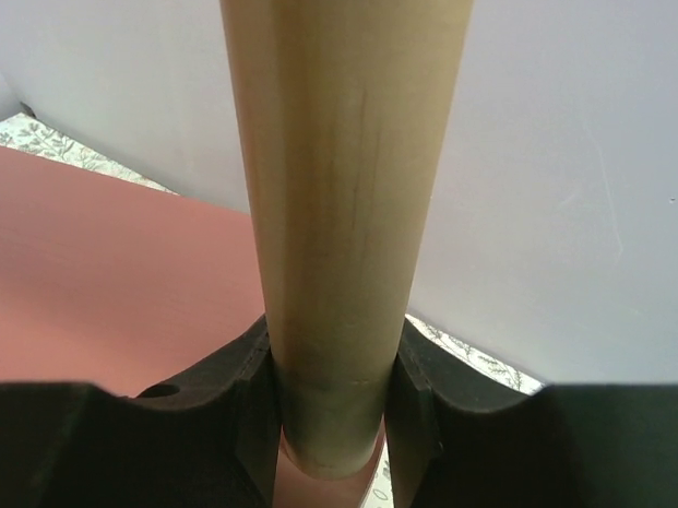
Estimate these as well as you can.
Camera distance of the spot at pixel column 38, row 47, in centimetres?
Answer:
51.4
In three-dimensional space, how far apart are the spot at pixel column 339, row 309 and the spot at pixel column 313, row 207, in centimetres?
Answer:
2.3
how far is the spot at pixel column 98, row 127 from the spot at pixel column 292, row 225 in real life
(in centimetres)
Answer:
58.5
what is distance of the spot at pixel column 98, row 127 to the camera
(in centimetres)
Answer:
54.8
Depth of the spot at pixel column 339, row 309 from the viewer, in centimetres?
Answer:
8.2
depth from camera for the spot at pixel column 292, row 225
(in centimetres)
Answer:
7.1
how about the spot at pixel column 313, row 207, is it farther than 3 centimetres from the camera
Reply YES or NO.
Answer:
YES
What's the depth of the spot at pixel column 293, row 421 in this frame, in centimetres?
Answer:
11.4
